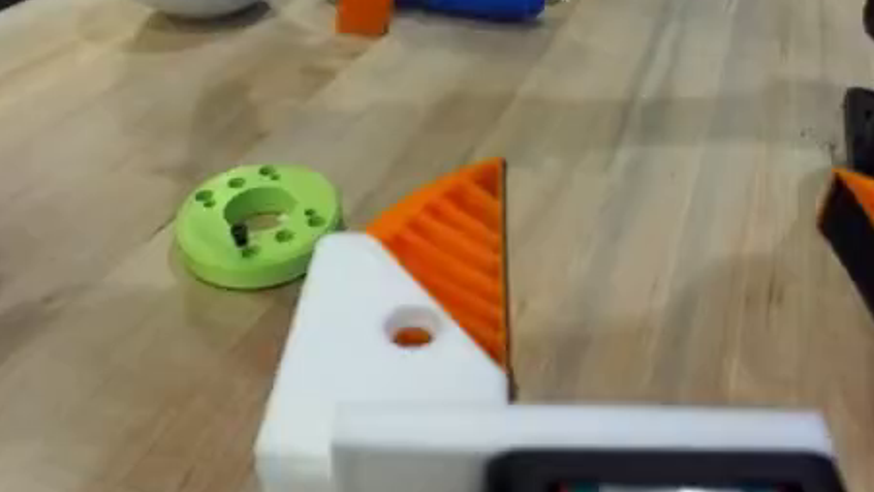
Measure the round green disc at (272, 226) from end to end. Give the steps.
Actual size ≈ 8.5 cm
Edge pixels: (177, 226), (338, 226)
Size in the image = 338 - 177 = 161 px
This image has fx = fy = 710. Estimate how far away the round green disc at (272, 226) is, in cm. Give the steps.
Distance from the camera = focal length × actual size / size in the image = 710 × 8.5 / 161 = 37.5 cm
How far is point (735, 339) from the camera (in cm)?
36.3
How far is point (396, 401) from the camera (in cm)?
10.6
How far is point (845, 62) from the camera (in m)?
0.62
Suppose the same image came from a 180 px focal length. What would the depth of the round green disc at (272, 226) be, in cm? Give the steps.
Distance from the camera = focal length × actual size / size in the image = 180 × 8.5 / 161 = 9.5 cm
